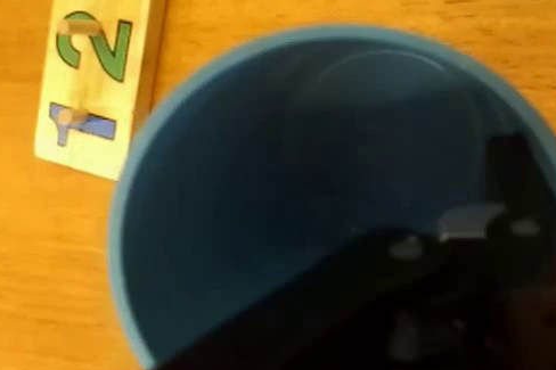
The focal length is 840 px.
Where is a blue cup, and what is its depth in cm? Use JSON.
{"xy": [310, 144], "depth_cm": 21.7}
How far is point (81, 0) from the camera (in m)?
0.391
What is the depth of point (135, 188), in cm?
15.5
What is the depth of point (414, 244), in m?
0.120
